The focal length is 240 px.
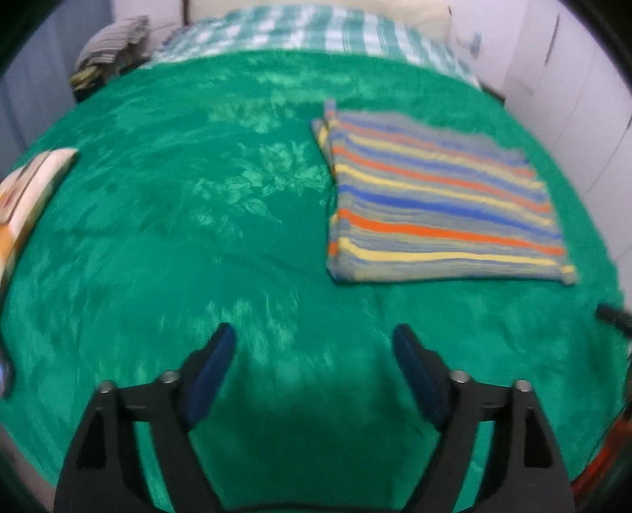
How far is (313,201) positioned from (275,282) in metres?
0.085

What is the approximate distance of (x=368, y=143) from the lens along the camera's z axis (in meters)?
0.257

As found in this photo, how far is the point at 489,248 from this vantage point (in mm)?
195

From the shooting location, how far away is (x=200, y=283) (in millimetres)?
164

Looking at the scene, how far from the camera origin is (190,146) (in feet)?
0.805

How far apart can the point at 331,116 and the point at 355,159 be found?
0.312 feet

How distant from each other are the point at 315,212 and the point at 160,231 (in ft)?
0.451

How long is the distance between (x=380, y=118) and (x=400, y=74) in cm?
43.6

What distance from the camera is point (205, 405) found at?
72 mm

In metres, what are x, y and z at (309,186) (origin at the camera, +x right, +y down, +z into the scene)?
(-0.003, -0.071, 0.222)

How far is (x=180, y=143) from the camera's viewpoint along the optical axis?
9.78 inches

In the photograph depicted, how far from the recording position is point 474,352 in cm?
14.6

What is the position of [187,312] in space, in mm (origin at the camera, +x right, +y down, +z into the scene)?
(-87, 36, 152)

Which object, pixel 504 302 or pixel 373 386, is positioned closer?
pixel 373 386

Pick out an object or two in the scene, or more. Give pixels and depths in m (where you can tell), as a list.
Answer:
- checked sheet (316,31)
- green bedspread (177,236): 0.182 m
- striped garment (438,201): 0.216 m

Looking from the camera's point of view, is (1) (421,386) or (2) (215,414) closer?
(1) (421,386)

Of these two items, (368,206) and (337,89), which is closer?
(368,206)

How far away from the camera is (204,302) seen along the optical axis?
15.7cm
